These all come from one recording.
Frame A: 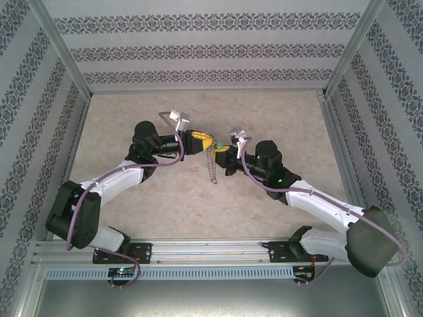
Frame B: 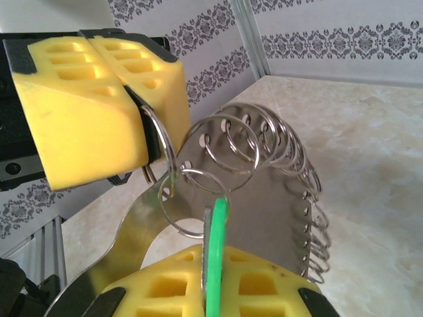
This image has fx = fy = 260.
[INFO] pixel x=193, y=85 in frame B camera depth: 75.1 cm
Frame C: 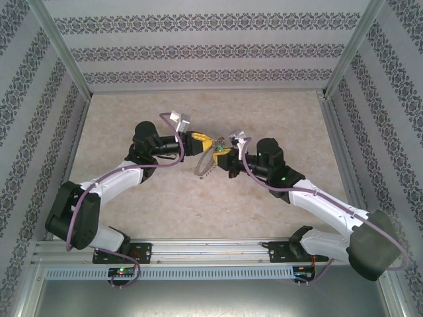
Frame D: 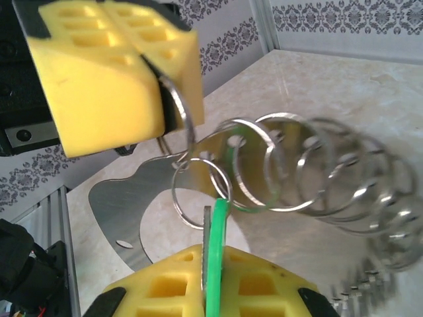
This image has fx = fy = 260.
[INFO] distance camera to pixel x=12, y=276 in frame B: 35.6 cm
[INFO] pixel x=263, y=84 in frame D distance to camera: 64.8 cm
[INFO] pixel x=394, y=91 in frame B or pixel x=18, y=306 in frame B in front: pixel x=18, y=306 in frame B
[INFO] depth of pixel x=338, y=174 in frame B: 40.1 cm
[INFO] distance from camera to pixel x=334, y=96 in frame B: 56.5 cm
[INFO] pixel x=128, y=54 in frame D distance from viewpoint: 6.8 cm
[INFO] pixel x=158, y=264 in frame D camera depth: 7.6 cm
